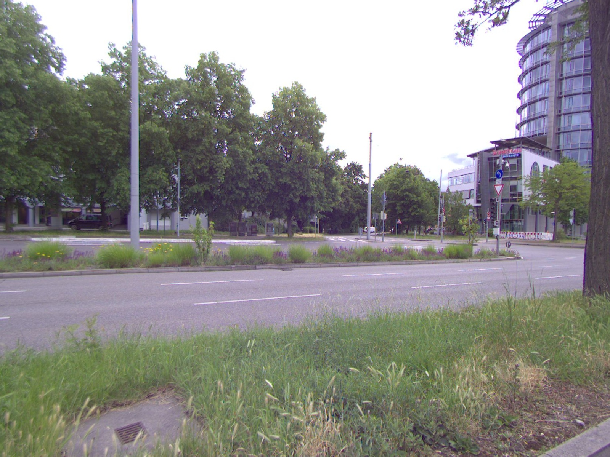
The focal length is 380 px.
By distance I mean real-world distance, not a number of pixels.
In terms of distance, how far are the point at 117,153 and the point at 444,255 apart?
80.5ft

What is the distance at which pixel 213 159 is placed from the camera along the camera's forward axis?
3137cm

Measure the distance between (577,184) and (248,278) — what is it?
4810 centimetres

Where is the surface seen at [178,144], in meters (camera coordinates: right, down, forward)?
(-10.78, -6.85, 31.62)

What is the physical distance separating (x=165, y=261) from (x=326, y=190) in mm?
25766

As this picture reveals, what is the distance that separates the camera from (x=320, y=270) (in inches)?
537

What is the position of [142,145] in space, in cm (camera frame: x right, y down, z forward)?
(-1282, -626, 2913)

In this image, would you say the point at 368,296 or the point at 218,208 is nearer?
the point at 368,296

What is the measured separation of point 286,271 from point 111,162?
22779 mm

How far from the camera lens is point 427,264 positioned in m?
16.9

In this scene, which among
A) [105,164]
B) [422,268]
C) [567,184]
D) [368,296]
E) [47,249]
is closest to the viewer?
[368,296]

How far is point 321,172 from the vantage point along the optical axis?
35.9 meters

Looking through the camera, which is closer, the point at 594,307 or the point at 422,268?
the point at 594,307

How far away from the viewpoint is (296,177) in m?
33.8

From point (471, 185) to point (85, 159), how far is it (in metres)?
65.6

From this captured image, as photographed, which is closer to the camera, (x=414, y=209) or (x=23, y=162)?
(x=23, y=162)

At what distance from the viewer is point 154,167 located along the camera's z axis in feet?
97.4

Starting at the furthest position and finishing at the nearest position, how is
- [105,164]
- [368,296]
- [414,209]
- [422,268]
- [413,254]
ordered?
1. [414,209]
2. [105,164]
3. [413,254]
4. [422,268]
5. [368,296]

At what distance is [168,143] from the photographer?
29874 millimetres

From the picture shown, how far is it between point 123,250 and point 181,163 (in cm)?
1962

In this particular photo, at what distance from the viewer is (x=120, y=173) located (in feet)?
91.8

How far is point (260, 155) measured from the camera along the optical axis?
109ft

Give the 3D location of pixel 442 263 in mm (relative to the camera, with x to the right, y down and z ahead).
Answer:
(6447, 1571, 17898)
